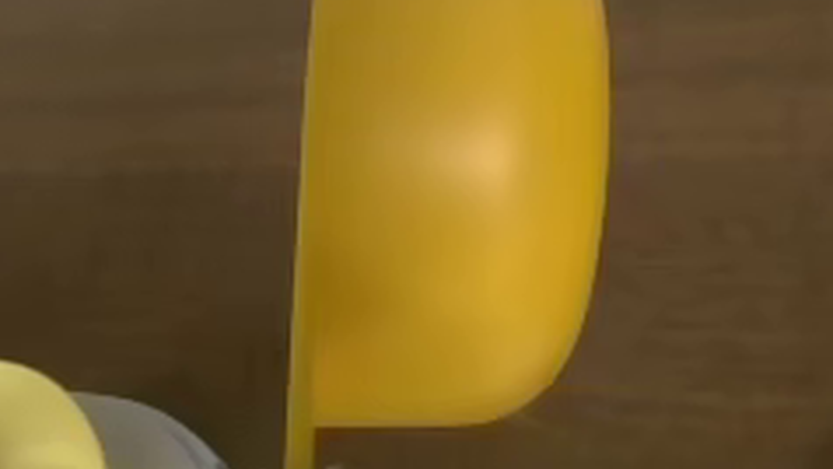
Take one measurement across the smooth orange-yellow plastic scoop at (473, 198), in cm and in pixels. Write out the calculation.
Real size ≈ 2.8 cm
Opposite edges: (303, 189), (600, 206)
Apparent size = √((600 − 303)² + (206 − 189)²) = 297 px
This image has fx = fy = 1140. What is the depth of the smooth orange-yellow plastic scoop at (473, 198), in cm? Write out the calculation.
Distance = focal length × real size / apparent size = 1140 × 2.8 / 297 = 10.7 cm
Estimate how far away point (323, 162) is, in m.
0.097
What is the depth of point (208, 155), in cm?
48.9
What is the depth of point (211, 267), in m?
0.454
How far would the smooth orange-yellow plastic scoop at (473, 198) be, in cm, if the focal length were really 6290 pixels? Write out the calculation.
Distance = focal length × real size / apparent size = 6290 × 2.8 / 297 = 59.3 cm
